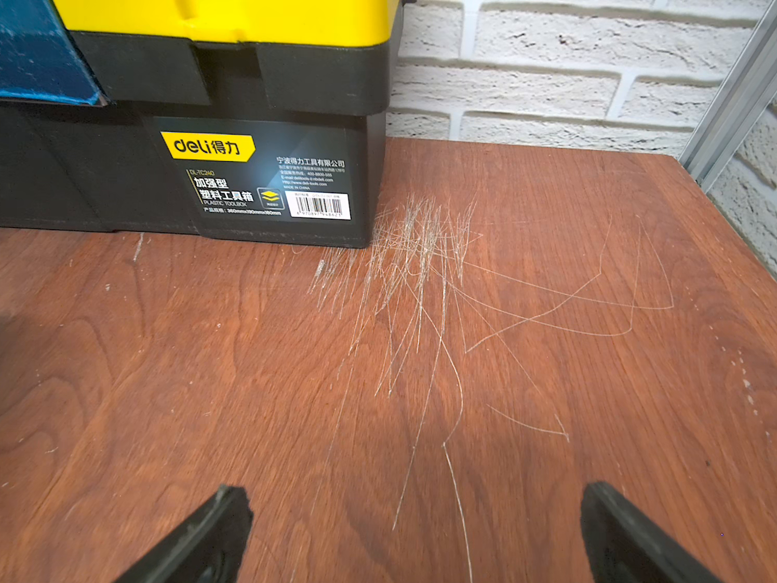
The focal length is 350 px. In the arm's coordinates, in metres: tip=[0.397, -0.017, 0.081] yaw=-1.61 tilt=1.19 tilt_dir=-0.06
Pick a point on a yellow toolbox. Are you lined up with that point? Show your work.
Yellow toolbox: at (160, 161)
Going straight down, the gripper lands at: (415, 556)
Offset right in the picture: about -0.167 m
Offset up in the picture: about 0.188 m
Picture right, in the arm's axes = (cos(yaw), sin(yaw)) = (cos(-1.61), sin(-1.61)) = (-0.039, -0.999)
Picture up, in the arm's axes = (-sin(yaw), cos(yaw)) = (0.999, -0.039)
Move = offset right * picture right + offset up * picture up = -0.167 * (-0.039, -0.999) + 0.188 * (0.999, -0.039) = (0.194, 0.160) m
New position = tip + move = (0.397, -0.017) + (0.194, 0.160) = (0.591, 0.143) m
Length of the move = sqrt(0.194^2 + 0.160^2) = 0.251 m
Lined up (within 0.02 m)? 0.251 >= 0.02, so no
